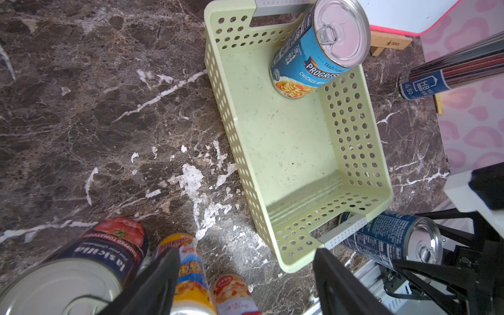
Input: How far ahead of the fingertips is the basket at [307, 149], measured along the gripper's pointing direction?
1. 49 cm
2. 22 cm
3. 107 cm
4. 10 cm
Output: 2
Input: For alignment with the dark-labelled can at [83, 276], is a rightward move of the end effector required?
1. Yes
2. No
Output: 2
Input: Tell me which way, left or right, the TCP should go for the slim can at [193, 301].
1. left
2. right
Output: 1
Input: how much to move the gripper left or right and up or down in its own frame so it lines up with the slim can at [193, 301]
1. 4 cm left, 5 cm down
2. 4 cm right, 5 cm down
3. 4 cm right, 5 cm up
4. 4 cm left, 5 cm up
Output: 1
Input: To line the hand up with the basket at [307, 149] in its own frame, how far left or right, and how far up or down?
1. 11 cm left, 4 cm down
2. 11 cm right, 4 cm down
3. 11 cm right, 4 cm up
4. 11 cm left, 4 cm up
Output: 2
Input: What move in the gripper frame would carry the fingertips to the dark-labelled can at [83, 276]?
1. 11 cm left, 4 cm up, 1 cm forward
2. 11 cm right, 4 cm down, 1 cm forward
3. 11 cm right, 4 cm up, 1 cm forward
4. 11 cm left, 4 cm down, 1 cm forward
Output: 4
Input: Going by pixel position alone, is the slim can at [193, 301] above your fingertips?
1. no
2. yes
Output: 1
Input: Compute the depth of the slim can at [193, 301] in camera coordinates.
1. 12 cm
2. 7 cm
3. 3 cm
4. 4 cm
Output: 1
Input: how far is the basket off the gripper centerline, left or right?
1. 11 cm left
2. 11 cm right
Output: 2
